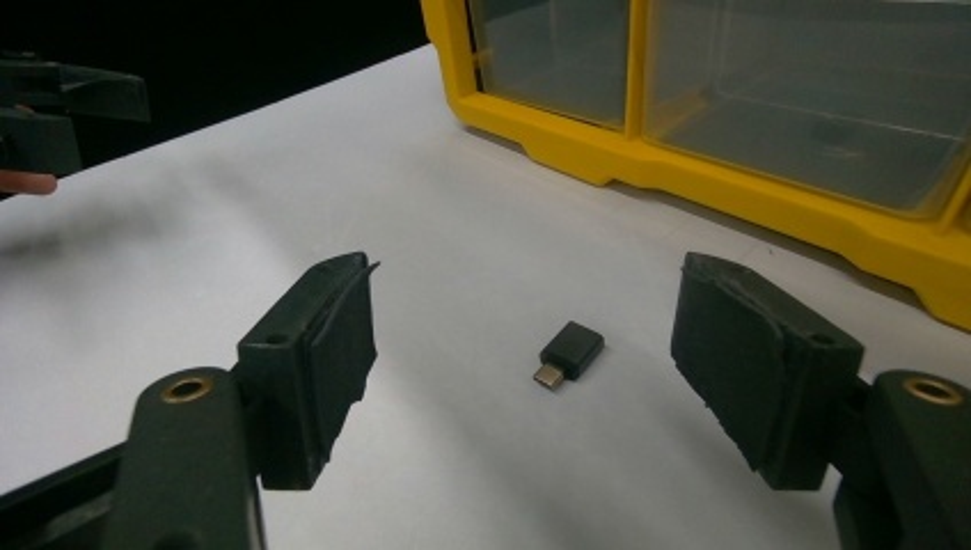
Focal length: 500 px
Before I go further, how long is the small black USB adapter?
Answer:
I make the small black USB adapter about 2.5cm.
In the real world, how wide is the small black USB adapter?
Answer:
I'd estimate 1.4cm.
